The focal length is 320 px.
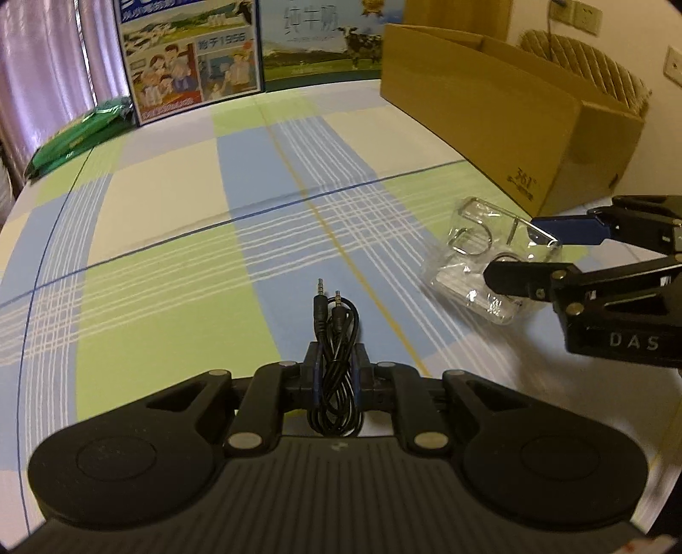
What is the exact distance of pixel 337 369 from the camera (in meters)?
0.144

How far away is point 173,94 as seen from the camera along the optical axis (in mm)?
394

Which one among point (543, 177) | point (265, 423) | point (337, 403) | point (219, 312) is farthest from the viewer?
point (543, 177)

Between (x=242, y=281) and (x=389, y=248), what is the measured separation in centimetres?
10.9

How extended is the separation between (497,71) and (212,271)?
1.008 feet

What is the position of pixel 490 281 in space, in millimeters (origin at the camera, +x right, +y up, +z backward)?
(79, -5, -154)

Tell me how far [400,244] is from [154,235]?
206 millimetres

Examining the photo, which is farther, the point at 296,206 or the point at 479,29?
the point at 479,29

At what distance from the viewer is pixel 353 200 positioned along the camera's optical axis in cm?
27.2

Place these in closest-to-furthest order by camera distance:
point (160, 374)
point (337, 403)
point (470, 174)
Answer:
point (337, 403) < point (160, 374) < point (470, 174)

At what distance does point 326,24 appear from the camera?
408 mm

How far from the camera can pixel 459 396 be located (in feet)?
0.256

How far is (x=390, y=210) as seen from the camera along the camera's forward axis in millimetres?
266

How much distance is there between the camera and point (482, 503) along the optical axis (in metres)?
0.041

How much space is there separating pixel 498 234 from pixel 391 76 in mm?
350

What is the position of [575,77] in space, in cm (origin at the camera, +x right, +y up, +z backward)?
(33.1, 27.3, -28.8)

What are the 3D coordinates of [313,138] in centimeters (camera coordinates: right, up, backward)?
(-3.1, 15.7, -34.8)

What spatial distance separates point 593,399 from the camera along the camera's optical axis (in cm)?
14.8

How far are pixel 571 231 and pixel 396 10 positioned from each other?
524mm

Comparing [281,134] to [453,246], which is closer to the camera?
[453,246]

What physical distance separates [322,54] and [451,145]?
0.955 feet

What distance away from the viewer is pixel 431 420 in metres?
0.067
